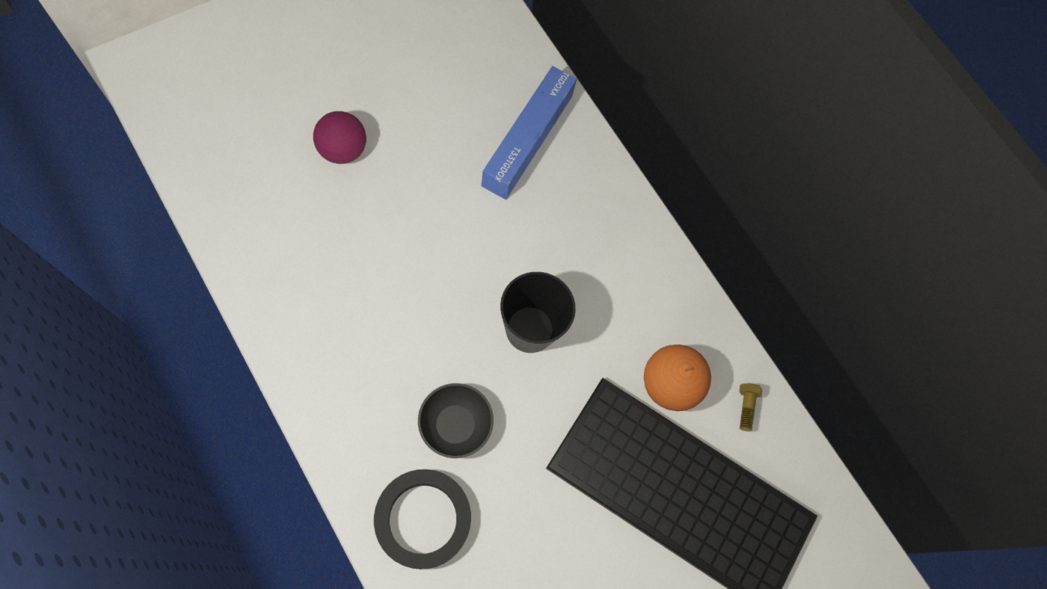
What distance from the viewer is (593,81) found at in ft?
5.180

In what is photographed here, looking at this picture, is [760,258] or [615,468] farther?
[760,258]

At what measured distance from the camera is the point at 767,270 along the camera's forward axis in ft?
4.439

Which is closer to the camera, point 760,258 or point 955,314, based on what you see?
point 955,314

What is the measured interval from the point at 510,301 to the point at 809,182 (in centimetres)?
46.0

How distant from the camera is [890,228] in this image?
104.6 cm

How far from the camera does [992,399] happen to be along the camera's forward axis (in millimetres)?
1033

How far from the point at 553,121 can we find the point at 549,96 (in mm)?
33

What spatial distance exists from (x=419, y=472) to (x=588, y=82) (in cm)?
91.8

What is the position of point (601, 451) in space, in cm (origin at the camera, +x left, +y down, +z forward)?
(-9.2, 18.5, 98.9)

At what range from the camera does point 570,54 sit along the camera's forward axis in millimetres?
1611

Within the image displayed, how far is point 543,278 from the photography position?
98.1 centimetres

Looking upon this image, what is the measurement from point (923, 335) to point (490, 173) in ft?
1.967

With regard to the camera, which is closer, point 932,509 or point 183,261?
point 932,509

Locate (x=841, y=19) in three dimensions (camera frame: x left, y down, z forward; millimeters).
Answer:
(-360, -311, 949)

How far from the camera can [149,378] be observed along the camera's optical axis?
183.8cm

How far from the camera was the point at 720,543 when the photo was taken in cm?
96.8
